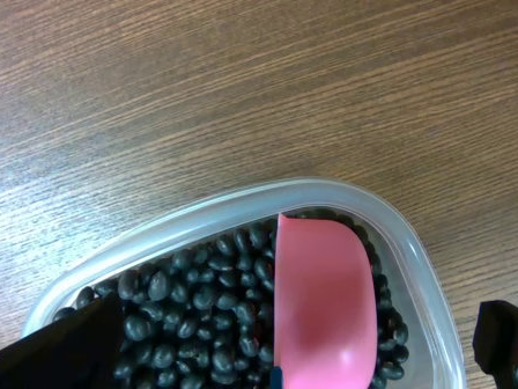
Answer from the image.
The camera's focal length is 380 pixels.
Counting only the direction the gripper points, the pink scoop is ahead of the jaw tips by 3 cm.
